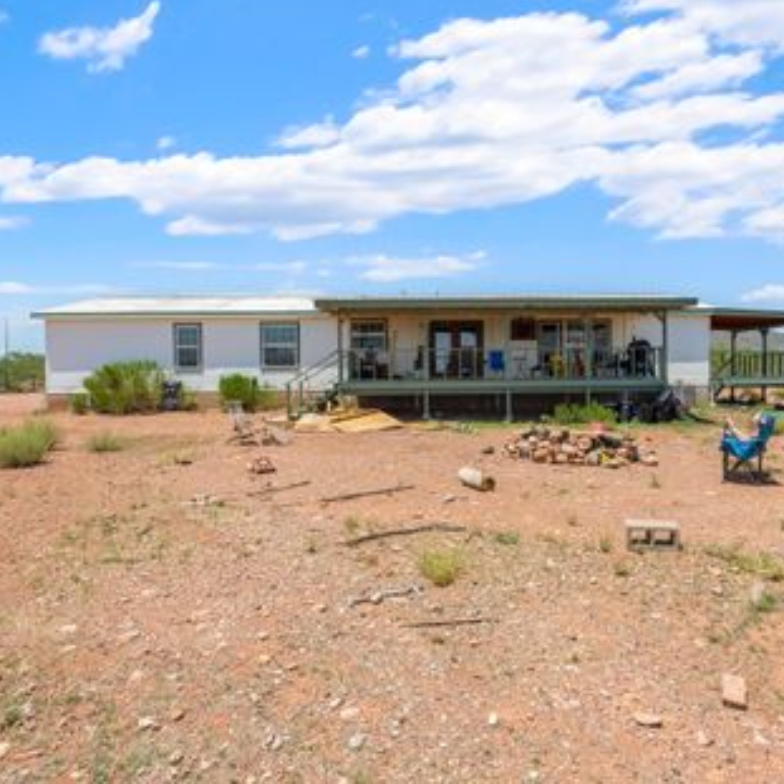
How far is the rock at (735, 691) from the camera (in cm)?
514.5
